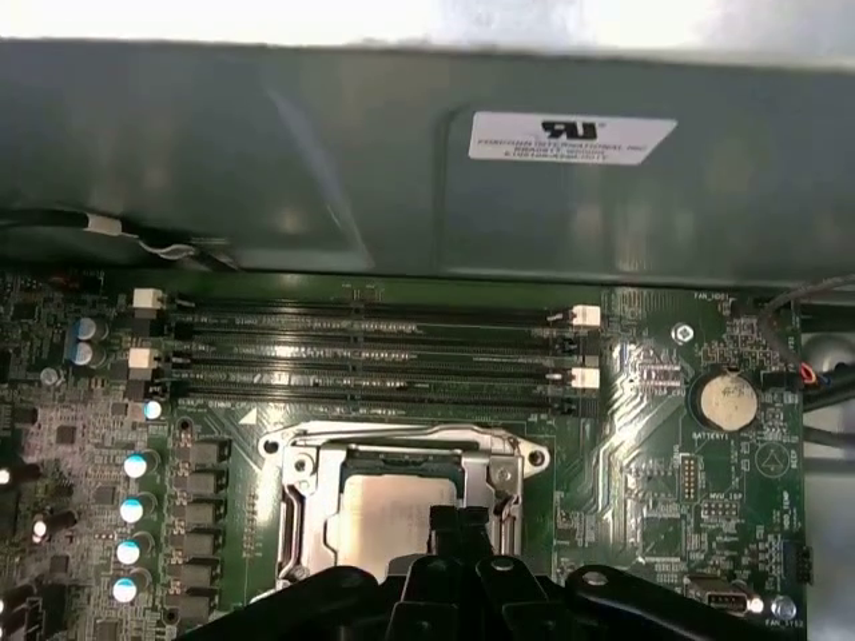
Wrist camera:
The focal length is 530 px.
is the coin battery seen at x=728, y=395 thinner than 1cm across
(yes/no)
no
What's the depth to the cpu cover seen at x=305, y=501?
18.2cm
